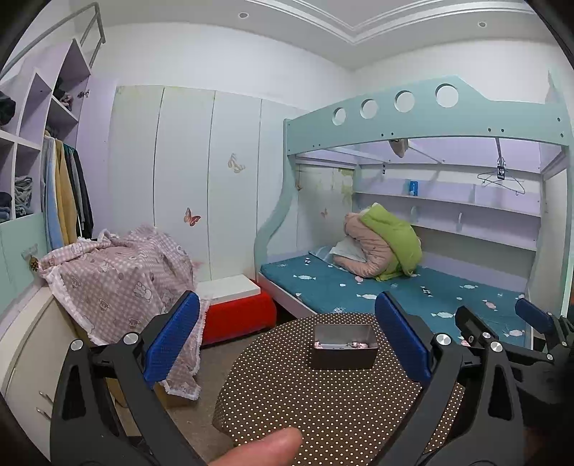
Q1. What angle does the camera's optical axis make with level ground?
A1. 11°

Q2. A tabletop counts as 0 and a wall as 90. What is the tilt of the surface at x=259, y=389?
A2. 0°

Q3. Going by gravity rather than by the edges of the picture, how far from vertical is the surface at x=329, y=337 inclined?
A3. 1°

